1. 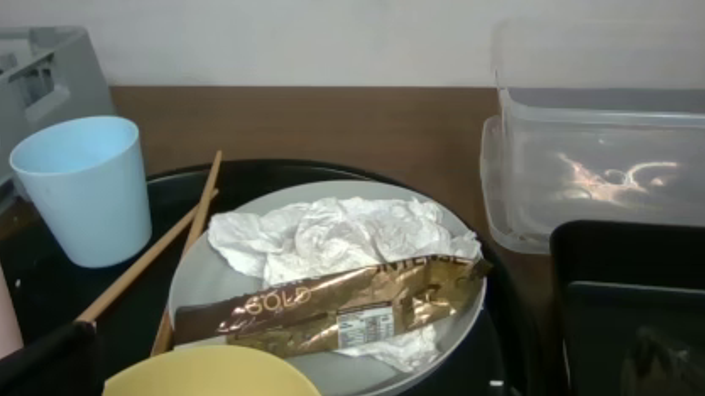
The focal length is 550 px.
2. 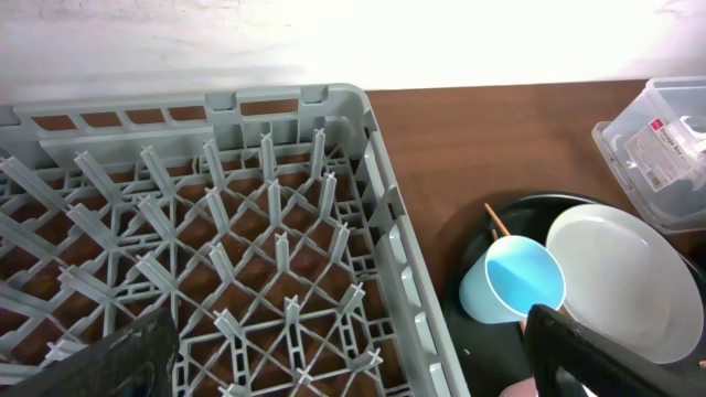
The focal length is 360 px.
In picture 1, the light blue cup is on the left.
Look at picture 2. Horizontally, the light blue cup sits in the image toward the right.
